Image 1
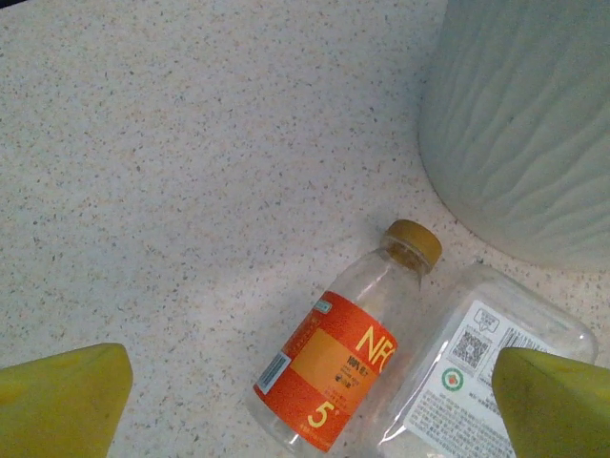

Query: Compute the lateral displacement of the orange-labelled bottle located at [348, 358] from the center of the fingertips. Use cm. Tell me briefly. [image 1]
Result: Something like 2.2 cm right.
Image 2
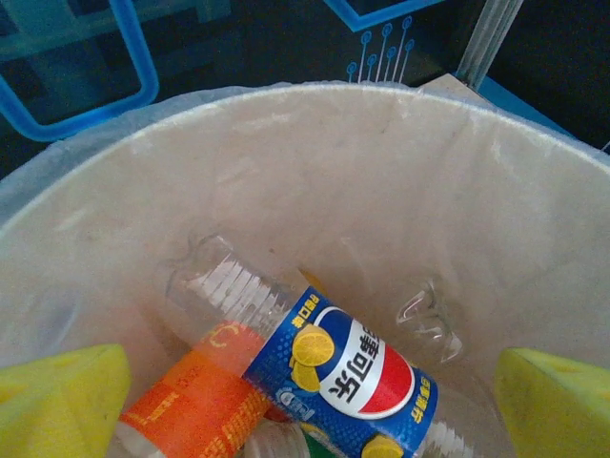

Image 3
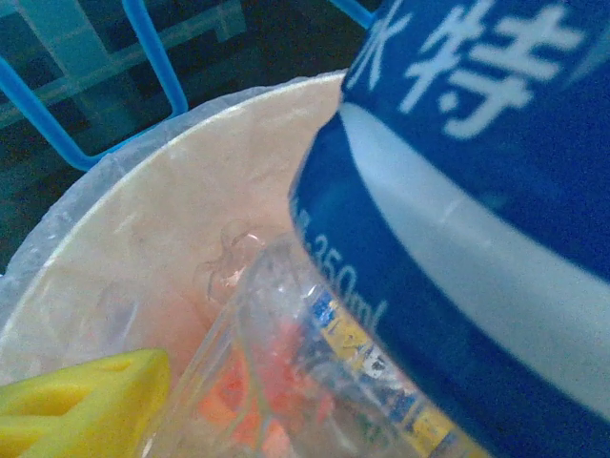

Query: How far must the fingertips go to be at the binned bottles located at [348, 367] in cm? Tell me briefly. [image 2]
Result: Approximately 7.1 cm.
